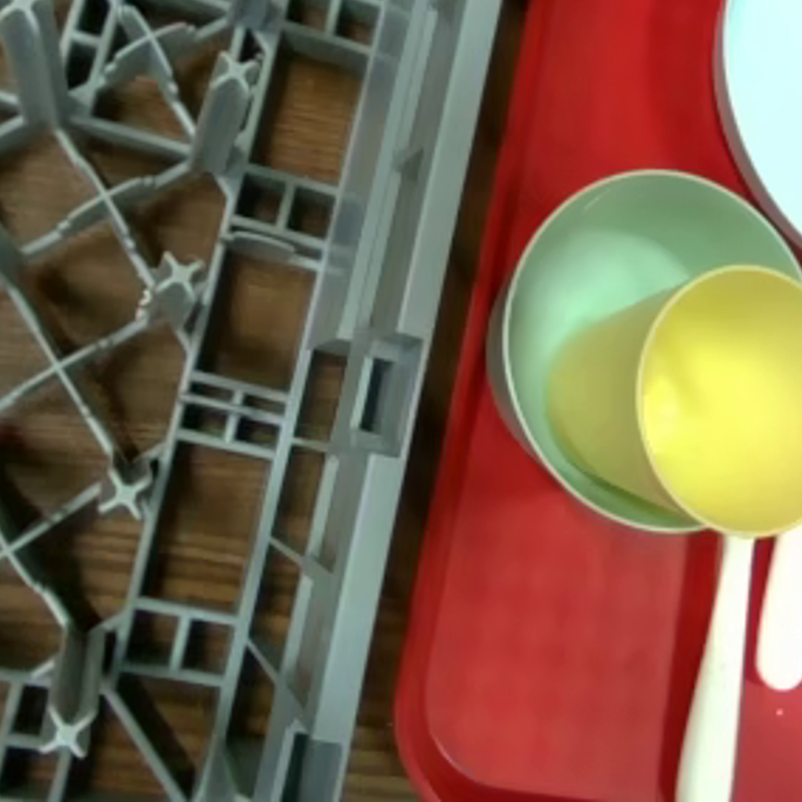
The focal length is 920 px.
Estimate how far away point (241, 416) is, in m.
0.30
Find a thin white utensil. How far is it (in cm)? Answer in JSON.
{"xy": [783, 642], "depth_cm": 34.6}
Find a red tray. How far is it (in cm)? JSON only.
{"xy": [563, 600], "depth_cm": 33.2}
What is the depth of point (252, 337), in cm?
31.1
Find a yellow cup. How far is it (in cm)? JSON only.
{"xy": [707, 382], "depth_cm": 31.7}
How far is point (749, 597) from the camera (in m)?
0.35
